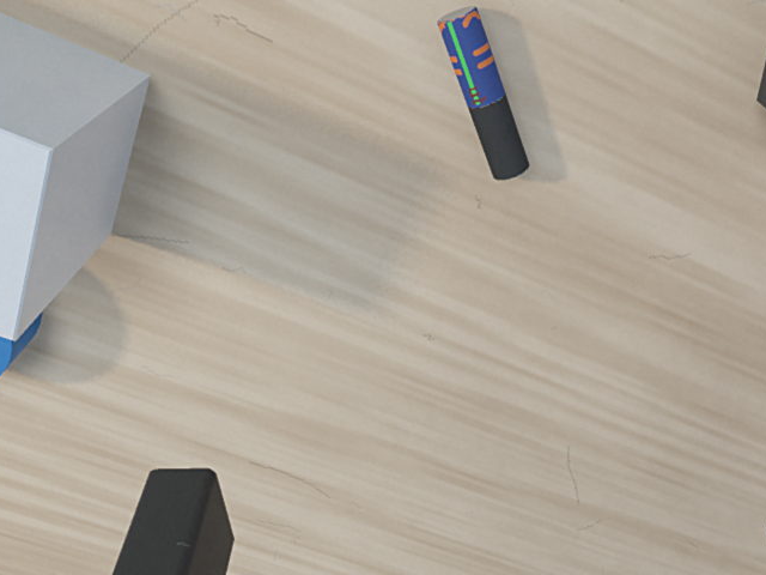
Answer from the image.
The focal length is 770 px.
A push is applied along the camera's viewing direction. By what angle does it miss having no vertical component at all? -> ~59 degrees
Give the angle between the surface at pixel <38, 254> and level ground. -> ~90 degrees
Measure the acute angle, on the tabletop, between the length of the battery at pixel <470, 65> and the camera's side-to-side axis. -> ~67 degrees
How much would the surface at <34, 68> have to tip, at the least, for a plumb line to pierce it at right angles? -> ~90 degrees
